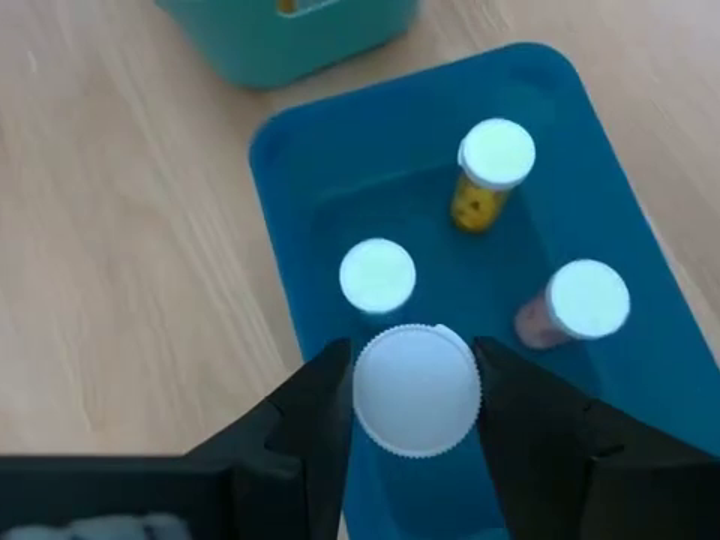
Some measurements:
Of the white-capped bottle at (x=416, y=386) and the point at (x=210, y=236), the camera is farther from the point at (x=210, y=236).
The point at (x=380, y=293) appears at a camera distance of 165 millimeters.
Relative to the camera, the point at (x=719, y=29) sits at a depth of 255 millimeters.
